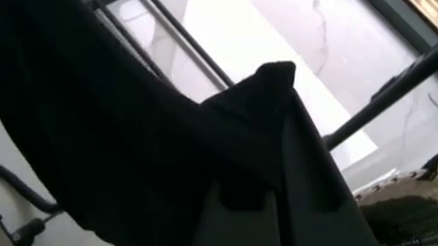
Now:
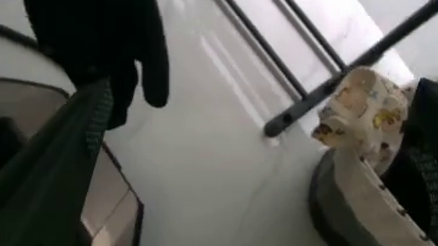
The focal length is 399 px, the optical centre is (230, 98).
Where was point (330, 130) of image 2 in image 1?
hidden
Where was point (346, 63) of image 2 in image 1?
hidden
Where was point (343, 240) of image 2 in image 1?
out of view
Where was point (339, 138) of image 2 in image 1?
out of view
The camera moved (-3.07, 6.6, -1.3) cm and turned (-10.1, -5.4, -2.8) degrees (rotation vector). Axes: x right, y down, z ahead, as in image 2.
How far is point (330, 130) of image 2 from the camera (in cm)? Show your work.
Match in image 1: hidden, so can't triangulate
Depth by eye ≈ 59.4 cm
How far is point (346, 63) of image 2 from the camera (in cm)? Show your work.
Match in image 1: hidden, so can't triangulate
Depth by eye ≈ 108.9 cm
